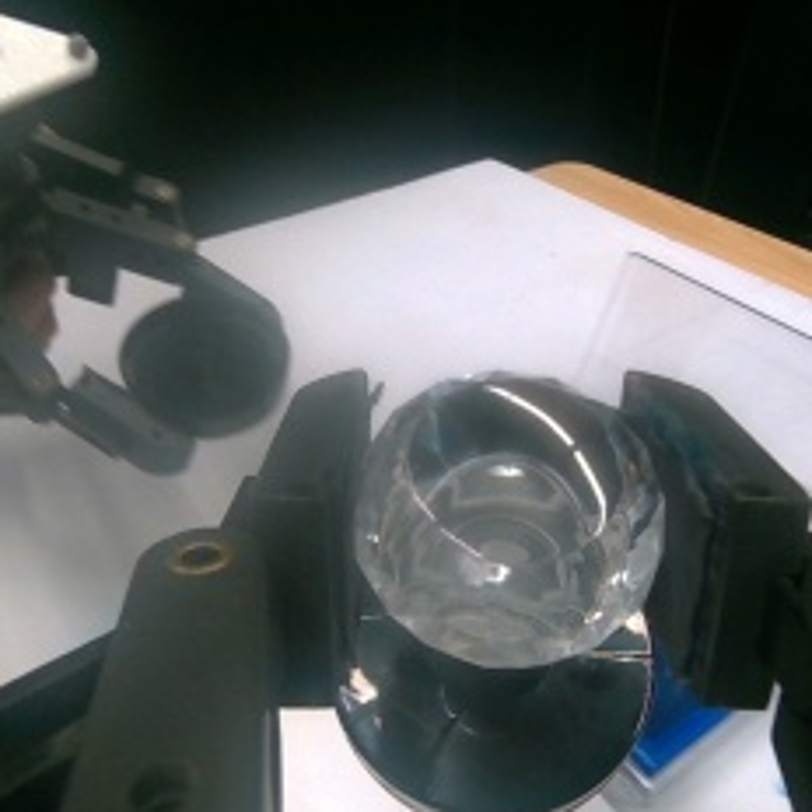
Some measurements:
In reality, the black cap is 2.0 inches wide.
